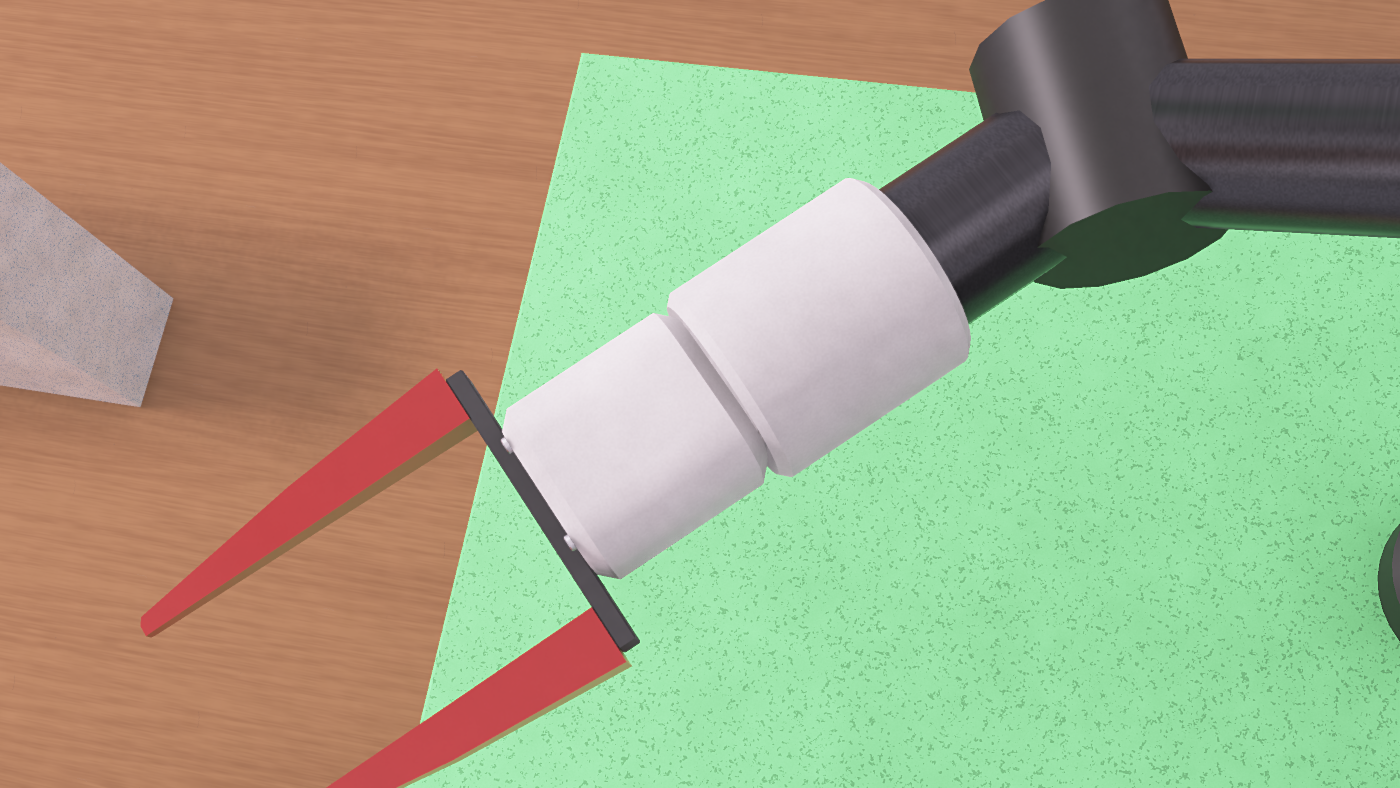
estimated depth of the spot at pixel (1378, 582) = 72 cm
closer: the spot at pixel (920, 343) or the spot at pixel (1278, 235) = the spot at pixel (920, 343)
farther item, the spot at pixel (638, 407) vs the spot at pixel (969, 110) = the spot at pixel (969, 110)
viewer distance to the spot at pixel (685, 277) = 82 cm
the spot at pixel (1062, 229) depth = 47 cm
